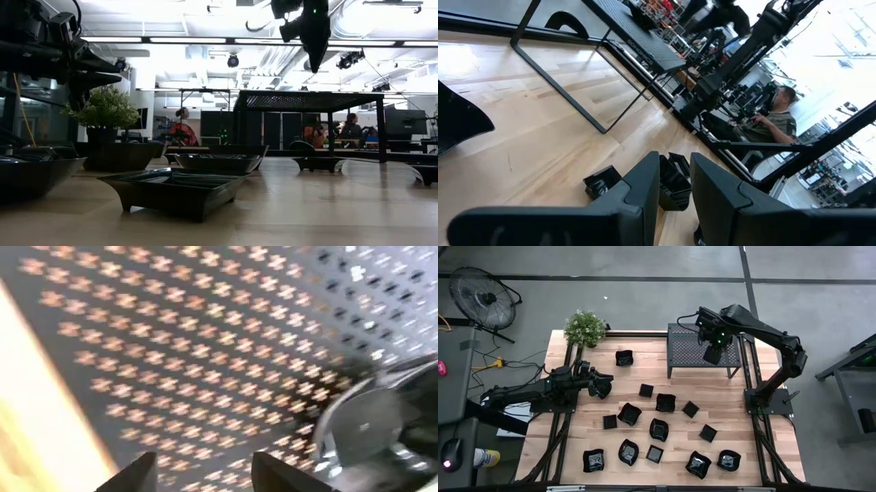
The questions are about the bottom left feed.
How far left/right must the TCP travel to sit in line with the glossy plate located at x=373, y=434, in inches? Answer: Should be 8.8 inches to the right.
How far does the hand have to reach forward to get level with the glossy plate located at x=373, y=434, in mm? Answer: 237 millimeters along the approach axis.
